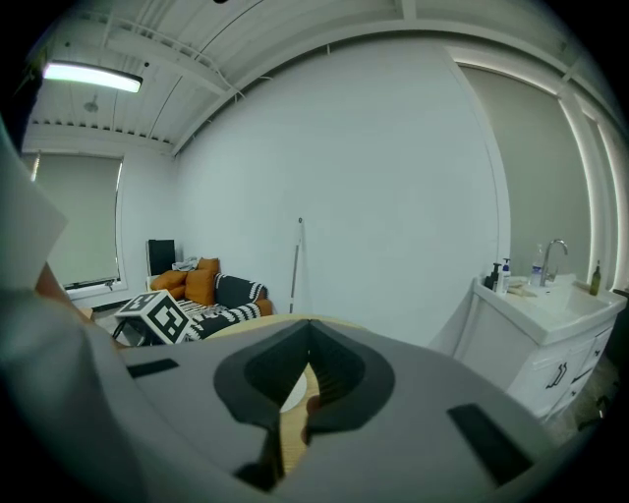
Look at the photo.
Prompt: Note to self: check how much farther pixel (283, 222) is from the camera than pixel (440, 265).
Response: 37.3 cm.

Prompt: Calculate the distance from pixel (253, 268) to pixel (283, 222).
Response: 47.3 cm.

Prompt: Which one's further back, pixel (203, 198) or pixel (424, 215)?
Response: Pixel (203, 198).

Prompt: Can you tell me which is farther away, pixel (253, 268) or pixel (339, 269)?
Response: Pixel (253, 268).

